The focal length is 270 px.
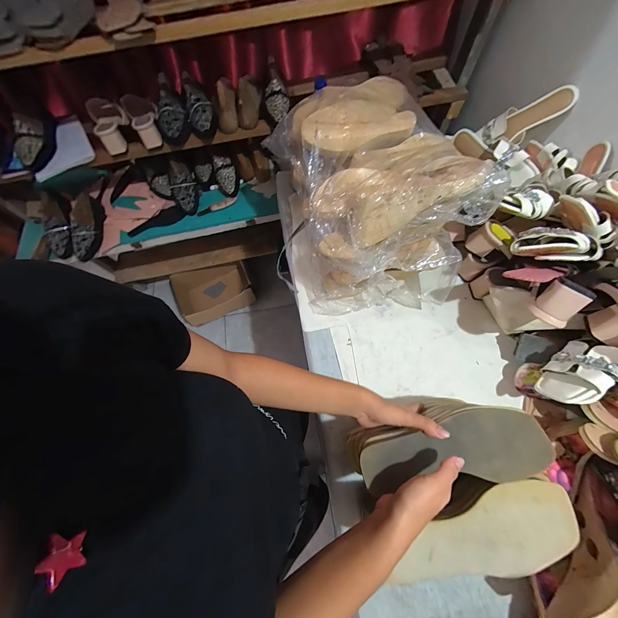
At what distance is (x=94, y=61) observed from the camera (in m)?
0.717

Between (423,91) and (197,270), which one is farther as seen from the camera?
(197,270)

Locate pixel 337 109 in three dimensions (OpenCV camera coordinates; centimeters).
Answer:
(5.2, -36.2, 48.2)

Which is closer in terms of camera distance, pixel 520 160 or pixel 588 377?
pixel 588 377

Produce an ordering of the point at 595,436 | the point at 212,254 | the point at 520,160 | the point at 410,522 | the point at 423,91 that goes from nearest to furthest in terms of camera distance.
the point at 410,522
the point at 595,436
the point at 520,160
the point at 423,91
the point at 212,254

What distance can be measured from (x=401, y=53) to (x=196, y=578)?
1.269 meters

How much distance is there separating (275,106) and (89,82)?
1.832 feet

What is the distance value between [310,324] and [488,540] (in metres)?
0.427

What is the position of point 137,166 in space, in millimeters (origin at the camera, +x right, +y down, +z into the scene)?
(-657, -545, 1019)

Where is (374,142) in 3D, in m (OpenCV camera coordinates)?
(0.122, -0.309, 0.493)

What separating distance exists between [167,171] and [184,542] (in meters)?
1.041

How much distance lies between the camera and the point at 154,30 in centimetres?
55.7

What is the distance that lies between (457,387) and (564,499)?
0.220 m

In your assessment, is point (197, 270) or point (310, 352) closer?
point (310, 352)

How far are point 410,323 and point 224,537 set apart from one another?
1.630 ft

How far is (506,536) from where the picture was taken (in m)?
0.316

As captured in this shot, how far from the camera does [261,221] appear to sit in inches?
38.00

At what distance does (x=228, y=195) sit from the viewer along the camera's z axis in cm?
94.5

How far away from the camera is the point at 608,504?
0.395 meters

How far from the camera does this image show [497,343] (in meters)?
0.572

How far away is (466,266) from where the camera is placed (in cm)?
61.2

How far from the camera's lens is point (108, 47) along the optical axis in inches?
21.86

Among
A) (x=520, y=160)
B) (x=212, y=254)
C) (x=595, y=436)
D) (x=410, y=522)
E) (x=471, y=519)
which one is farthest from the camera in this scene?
(x=212, y=254)
